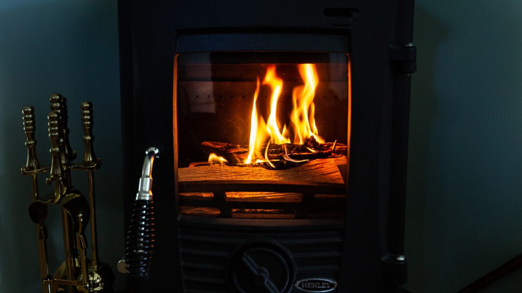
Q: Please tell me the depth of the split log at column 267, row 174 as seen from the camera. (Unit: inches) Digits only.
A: 40.5
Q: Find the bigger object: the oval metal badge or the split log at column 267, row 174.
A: split log
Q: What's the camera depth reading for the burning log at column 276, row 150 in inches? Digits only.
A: 41.1
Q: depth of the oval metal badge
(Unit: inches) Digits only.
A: 39.4
